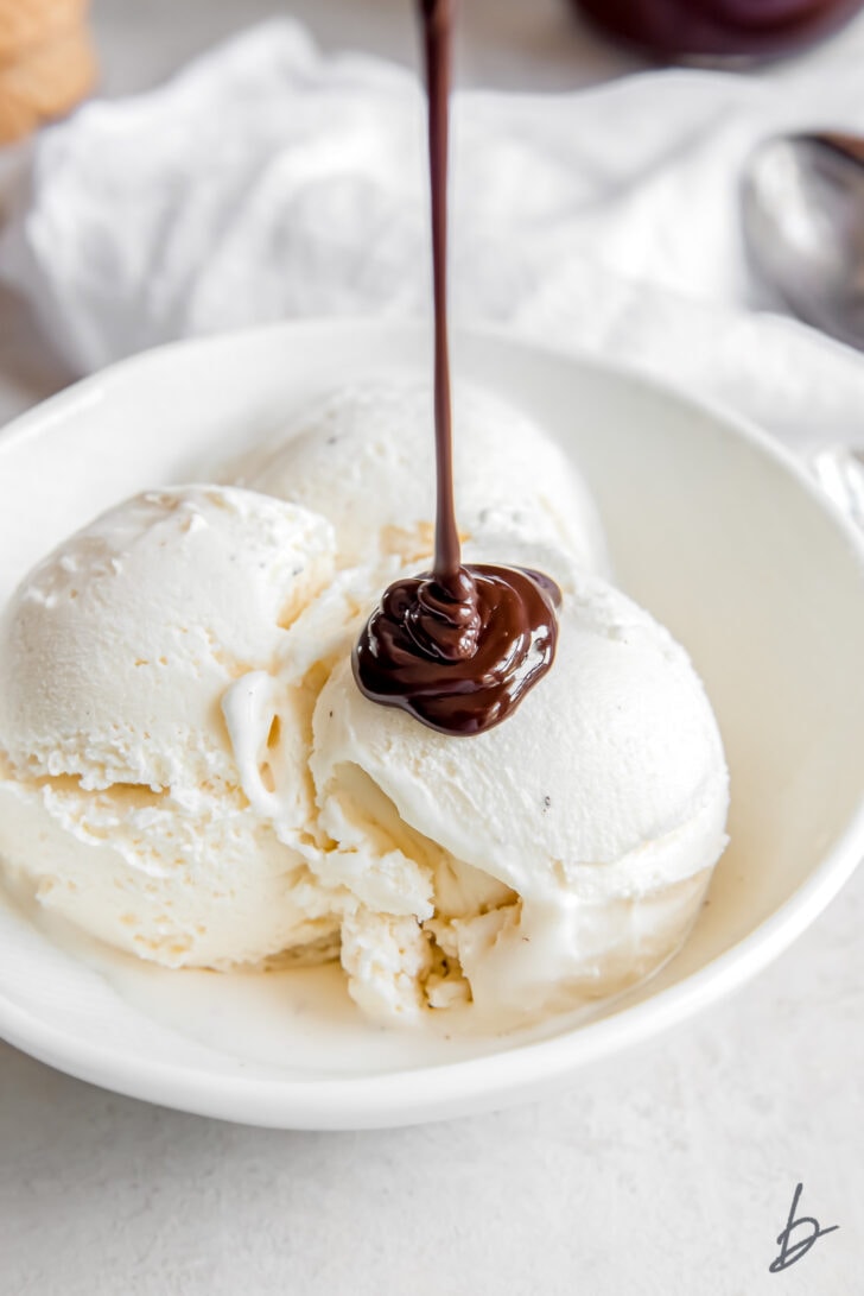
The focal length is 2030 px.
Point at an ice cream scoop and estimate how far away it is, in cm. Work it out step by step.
Pixel: (526, 828)
Opposite edges: (343, 965), (705, 696)
Span in the image = √((705 − 343)² + (965 − 696)²) = 451 px
Actual span ≈ 6.1 cm
Depth = focal length × actual span ÷ span in the image = 2030 × 6.1 ÷ 451 = 27.5 cm
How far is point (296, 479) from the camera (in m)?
0.32
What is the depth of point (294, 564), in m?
0.29
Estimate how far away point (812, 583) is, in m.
0.32
